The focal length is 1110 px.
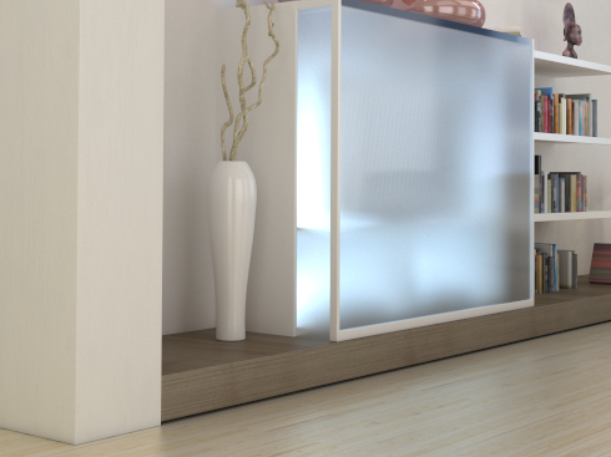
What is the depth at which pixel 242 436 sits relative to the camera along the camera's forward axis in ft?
11.6

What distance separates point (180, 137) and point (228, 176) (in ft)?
1.31

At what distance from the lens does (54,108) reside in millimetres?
3463

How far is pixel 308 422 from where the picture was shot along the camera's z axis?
3.74 meters

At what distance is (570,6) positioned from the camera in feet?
22.9

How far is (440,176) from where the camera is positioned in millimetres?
5030

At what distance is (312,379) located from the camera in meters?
4.31

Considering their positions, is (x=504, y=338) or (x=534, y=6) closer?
(x=504, y=338)

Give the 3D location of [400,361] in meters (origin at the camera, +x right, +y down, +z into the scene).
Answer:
(0.41, 0.57, 4.77)

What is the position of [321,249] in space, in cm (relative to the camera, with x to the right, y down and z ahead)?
(6, 8, 451)

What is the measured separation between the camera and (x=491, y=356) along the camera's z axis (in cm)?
514

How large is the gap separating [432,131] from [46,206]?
2052mm

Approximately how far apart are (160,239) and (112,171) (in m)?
0.30

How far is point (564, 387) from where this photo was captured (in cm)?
436

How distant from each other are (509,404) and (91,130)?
1797mm

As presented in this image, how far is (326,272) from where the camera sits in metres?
4.50

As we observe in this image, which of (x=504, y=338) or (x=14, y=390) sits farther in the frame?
(x=504, y=338)

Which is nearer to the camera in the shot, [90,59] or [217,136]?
[90,59]

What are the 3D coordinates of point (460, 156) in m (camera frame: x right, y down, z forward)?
(0.73, -0.34, 5.16)

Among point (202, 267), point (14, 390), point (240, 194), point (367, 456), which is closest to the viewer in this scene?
point (367, 456)

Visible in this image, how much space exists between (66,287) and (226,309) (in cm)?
112

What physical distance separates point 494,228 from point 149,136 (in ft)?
7.64

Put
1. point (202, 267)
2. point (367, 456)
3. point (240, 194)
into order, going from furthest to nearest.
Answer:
point (202, 267) > point (240, 194) > point (367, 456)
